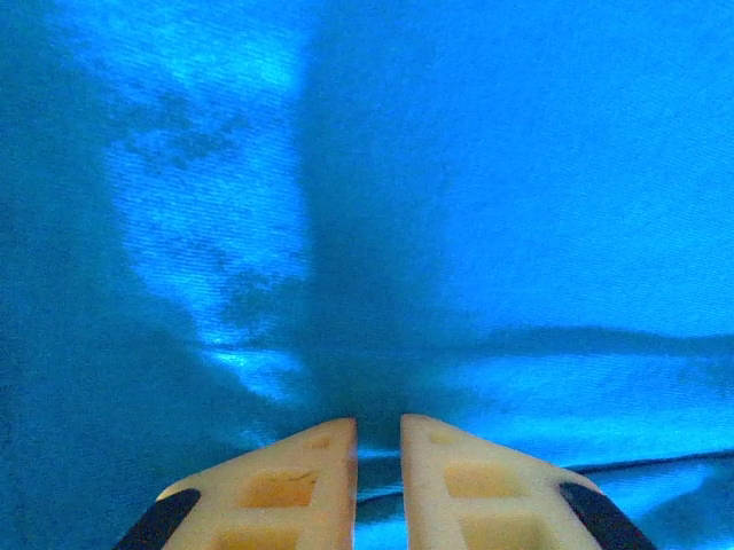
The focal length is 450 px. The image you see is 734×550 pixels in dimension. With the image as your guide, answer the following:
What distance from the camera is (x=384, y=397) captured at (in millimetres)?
90

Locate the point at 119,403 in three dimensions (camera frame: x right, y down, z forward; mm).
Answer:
(-45, 23, 79)

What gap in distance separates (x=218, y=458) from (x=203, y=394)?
1.5 cm

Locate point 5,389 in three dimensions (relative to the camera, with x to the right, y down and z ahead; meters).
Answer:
(-0.061, 0.019, 0.073)

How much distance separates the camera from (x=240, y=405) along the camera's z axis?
84mm

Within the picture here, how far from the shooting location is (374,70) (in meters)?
0.073

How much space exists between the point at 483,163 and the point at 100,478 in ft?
0.298

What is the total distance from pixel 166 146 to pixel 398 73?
3.9 cm

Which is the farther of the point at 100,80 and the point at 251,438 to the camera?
the point at 251,438

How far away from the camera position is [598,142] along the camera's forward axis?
86mm

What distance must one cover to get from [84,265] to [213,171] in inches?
1.03

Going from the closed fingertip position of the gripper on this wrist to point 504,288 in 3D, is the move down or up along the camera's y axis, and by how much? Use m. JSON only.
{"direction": "up", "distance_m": 0.032}

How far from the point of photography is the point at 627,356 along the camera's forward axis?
0.104m

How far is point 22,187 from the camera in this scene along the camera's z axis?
6.7 centimetres

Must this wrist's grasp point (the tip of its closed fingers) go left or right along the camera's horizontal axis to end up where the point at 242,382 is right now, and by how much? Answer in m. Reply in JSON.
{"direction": "left", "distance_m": 0.026}

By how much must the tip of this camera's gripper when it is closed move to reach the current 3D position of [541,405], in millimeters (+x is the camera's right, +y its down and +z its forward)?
(37, -5, 7)

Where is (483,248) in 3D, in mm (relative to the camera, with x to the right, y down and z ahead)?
(22, -5, 86)

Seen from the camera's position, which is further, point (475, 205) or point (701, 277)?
point (701, 277)

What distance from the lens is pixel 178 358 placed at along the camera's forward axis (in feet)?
0.259

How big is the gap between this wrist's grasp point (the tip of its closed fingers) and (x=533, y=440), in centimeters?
3.7

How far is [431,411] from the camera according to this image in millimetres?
94

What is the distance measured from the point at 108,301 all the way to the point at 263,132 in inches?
1.50

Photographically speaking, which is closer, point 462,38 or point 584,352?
point 462,38

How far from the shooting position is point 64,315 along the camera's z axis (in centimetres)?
7.3
